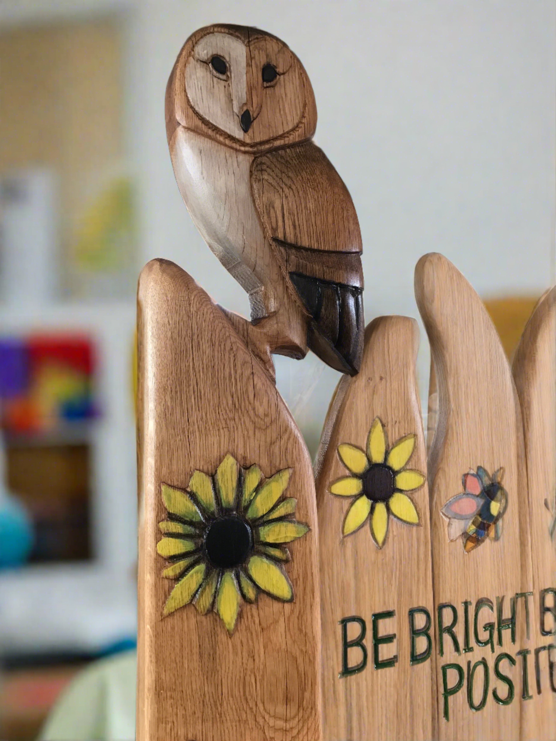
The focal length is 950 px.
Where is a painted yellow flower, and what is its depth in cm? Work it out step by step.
Position in the image: (227, 539)
Edges: (199, 612), (256, 465)
Apparent size = √((256 - 199)² + (612 - 465)²) = 158 px
Actual size ≈ 12.5 cm
Depth = focal length × actual size / apparent size = 950 × 12.5 / 158 = 75.2 cm
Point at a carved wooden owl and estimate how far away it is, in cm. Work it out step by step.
Position in the image: (267, 191)
Edges: (204, 28), (344, 372)
Apparent size = √((344 - 204)² + (372 - 28)²) = 371 px
Actual size ≈ 30.5 cm
Depth = focal length × actual size / apparent size = 950 × 30.5 / 371 = 78.1 cm
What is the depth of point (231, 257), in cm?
78.6
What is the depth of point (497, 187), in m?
1.06
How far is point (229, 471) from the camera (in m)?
0.76
